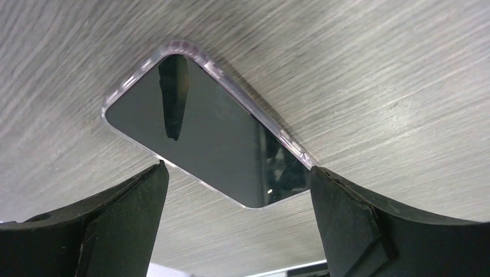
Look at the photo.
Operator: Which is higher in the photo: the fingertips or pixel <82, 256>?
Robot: the fingertips
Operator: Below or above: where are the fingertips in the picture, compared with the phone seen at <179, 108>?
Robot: below
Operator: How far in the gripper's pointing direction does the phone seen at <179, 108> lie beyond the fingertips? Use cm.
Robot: 1.9
